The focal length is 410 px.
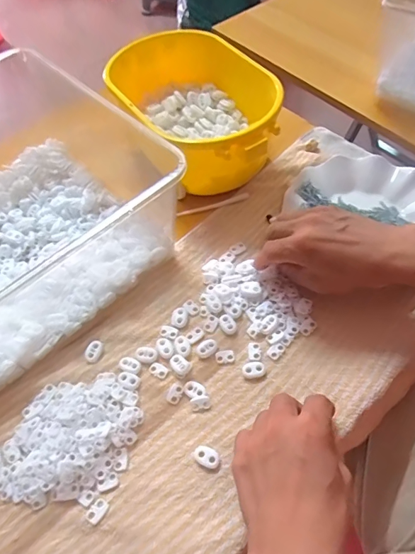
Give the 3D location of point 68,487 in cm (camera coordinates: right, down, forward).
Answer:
(-11.9, 17.9, 35.1)

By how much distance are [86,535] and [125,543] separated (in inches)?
1.33

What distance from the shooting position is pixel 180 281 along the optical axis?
0.463 metres

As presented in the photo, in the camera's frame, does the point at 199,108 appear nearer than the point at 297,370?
No

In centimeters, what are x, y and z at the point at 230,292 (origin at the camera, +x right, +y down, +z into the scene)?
(2.4, 1.7, 43.6)

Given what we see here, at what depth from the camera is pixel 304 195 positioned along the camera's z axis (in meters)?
0.491

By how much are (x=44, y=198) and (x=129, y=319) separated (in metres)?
0.208

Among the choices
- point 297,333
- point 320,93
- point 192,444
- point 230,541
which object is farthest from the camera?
point 320,93

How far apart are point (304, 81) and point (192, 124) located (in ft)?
0.737

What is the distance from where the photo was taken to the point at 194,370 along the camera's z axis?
0.404 m

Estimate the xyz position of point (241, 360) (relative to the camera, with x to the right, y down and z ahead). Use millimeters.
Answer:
(33, 83, 409)

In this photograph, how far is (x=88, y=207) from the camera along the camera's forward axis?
19.47 inches

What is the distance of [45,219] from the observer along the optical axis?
0.501 meters

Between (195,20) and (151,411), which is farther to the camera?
(195,20)

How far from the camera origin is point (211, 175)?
1.565 feet

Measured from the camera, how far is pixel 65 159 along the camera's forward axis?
0.529 m

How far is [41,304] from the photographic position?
16.66 inches

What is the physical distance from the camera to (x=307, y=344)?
41.1 cm

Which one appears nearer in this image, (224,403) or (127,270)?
(224,403)

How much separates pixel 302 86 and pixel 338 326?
42.9 cm

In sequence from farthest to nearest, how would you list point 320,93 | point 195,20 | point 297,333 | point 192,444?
1. point 195,20
2. point 320,93
3. point 297,333
4. point 192,444

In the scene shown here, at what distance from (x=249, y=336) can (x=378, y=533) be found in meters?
0.241

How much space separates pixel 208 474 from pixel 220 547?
0.053m
